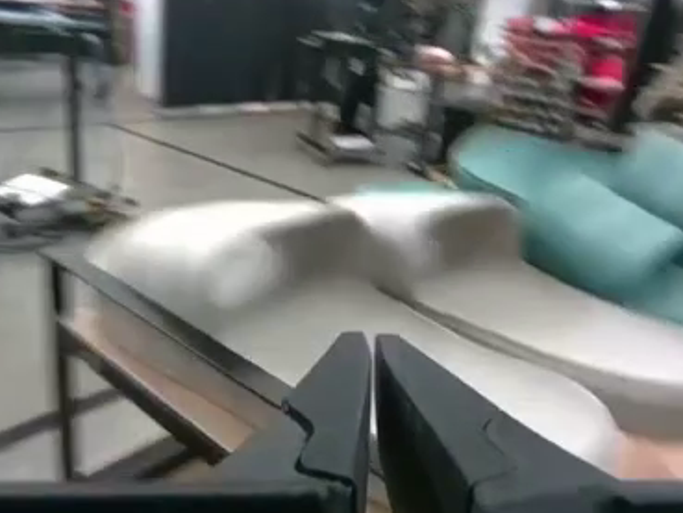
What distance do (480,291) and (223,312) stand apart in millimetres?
120

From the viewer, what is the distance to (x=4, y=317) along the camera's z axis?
190.3 cm

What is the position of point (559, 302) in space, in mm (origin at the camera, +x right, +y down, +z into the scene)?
(103, 22, 286)

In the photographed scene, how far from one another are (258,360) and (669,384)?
6.22 inches

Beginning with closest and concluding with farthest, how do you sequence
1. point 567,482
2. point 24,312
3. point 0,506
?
1. point 0,506
2. point 567,482
3. point 24,312

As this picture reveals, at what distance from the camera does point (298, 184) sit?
3.13 meters

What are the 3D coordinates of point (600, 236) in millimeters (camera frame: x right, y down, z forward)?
(143, -11, 336)

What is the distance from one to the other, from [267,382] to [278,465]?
159 millimetres

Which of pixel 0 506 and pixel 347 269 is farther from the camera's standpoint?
pixel 347 269

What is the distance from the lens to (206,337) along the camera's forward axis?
0.785ft

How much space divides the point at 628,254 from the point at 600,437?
0.534 ft

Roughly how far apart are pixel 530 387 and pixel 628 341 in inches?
2.90

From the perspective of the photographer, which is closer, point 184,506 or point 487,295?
point 184,506

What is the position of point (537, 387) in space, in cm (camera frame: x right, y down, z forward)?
(6.9, 4.6, 21.3)

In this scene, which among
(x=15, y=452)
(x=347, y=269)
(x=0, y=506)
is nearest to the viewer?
(x=0, y=506)

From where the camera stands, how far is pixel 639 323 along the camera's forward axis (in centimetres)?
28.1

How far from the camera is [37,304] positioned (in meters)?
1.99

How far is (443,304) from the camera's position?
266 mm

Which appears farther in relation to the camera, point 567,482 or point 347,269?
point 347,269

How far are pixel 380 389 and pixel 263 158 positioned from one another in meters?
3.43

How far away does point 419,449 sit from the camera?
75 mm

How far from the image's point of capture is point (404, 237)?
28.6cm

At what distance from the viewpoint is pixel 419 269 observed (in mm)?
284
